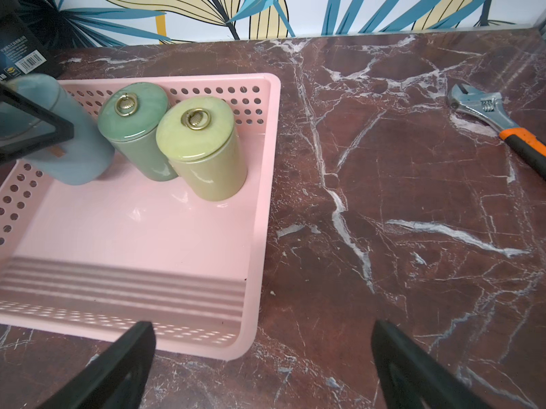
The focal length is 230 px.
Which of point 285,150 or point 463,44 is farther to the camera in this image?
point 463,44

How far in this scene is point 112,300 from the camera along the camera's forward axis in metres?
0.245

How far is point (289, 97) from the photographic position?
354 mm

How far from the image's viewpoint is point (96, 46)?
0.487 m

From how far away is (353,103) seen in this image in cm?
34.0

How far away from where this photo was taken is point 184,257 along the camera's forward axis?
0.260 meters

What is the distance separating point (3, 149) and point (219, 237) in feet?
0.663

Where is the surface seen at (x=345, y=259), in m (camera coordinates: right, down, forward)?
(0.077, 0.054, 0.250)

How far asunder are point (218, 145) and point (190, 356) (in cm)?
19.2

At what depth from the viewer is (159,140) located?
0.718 ft

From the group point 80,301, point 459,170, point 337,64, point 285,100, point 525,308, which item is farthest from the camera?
point 337,64

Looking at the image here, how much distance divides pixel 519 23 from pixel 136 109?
24.41 inches

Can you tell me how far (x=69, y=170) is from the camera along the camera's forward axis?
250 mm

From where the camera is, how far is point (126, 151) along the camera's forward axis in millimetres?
248

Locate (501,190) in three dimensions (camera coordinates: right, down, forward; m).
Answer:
(0.255, -0.015, 0.271)

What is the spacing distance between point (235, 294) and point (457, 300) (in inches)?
8.42

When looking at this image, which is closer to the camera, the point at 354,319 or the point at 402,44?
the point at 354,319
